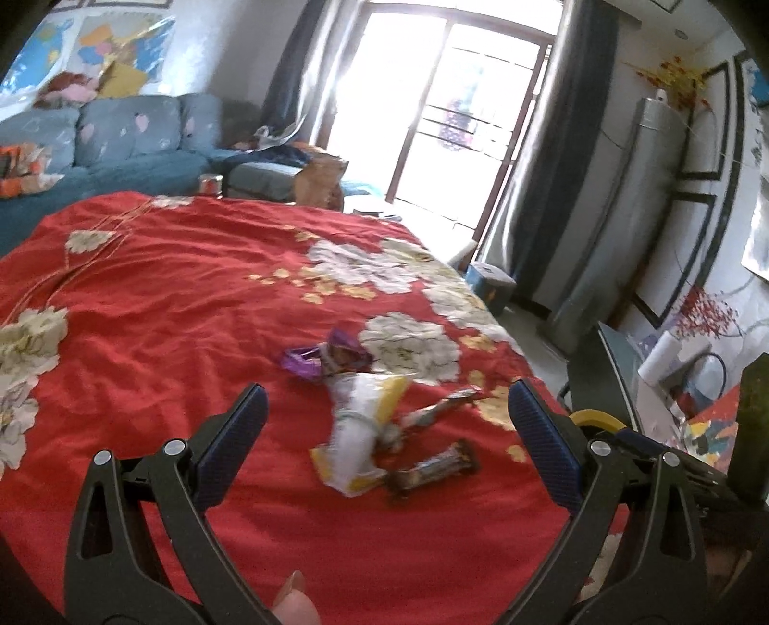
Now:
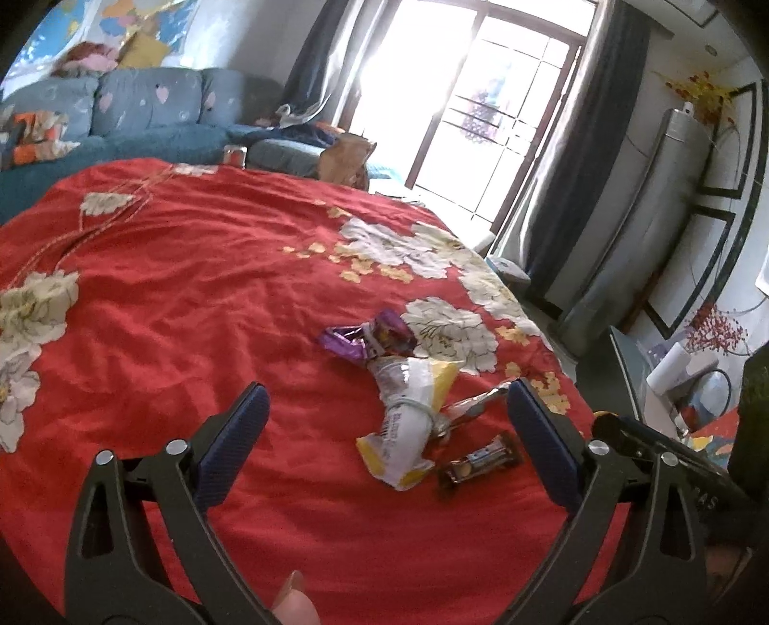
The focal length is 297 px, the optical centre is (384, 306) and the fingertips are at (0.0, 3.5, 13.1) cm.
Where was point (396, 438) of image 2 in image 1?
[339, 448]
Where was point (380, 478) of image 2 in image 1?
[330, 485]
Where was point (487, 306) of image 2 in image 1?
[451, 316]
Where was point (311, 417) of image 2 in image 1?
[270, 431]
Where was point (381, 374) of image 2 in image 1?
[334, 390]
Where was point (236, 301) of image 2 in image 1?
[205, 329]
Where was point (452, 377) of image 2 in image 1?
[402, 389]
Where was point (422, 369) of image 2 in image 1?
[368, 384]
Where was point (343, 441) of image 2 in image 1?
[300, 452]
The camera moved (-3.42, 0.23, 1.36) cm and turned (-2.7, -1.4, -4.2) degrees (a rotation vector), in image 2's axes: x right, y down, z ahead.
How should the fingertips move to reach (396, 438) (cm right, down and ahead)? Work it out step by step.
Same point in image 1: (339, 448)
Lens distortion: too large to triangulate
Estimated depth ≈ 14.9 cm
Right of the camera ≈ 0.6 cm
Down from the camera ≈ 7.1 cm
Offset = (right, down, depth) - fingertips = (0.6, 7.1, 14.9) - (0.0, 3.5, 13.1) = (0.6, 3.6, 1.8) cm
Between the fingers? no
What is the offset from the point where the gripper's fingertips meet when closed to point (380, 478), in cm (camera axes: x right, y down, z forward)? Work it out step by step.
Same point in image 1: (330, 485)
Lens distortion: too large to triangulate
Estimated depth ≈ 14.8 cm
Right of the camera ≈ -0.2 cm
Down from the camera ≈ 9.7 cm
Offset = (right, down, depth) - fingertips = (-0.2, 9.7, 14.8) - (0.0, 3.5, 13.1) = (-0.2, 6.2, 1.7) cm
Between the fingers? no
